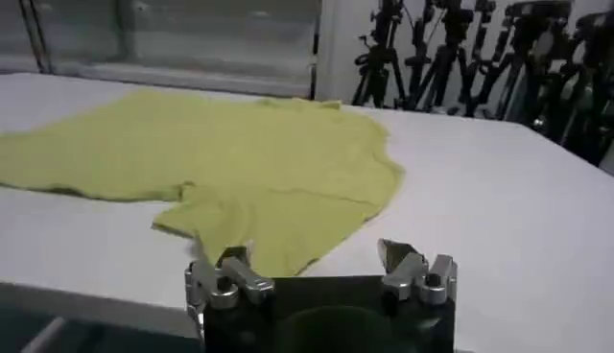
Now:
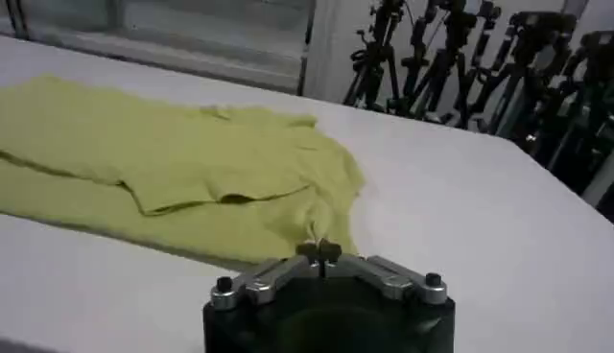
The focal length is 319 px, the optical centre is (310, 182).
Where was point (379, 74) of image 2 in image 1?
[384, 75]
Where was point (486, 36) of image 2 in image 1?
[484, 30]
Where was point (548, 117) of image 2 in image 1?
[552, 101]
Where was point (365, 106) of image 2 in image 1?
[374, 106]
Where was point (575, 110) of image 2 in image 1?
[578, 92]
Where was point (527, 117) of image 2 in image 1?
[532, 103]
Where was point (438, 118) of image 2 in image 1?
[445, 112]
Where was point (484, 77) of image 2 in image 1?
[485, 68]
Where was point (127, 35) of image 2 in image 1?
[141, 63]
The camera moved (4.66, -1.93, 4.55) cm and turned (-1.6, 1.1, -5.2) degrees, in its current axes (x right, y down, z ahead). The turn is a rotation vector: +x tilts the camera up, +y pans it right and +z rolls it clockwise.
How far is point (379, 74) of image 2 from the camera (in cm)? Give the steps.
Same point in image 1: (384, 75)
Lens distortion: small
With the camera's turn undone = (384, 75) rotated by (1.6, -1.1, 5.2) degrees = (388, 72)
Shift in x = 388 − 379 = 9 px, too small to triangulate
Depth ≈ 108.4 cm
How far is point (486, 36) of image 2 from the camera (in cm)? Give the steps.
Same point in image 1: (484, 30)
Lens distortion: small
With the camera's turn undone = (484, 30) rotated by (1.6, -1.1, 5.2) degrees = (492, 37)
Shift in x = 492 − 486 = 6 px, too small to triangulate
Depth ≈ 122.4 cm
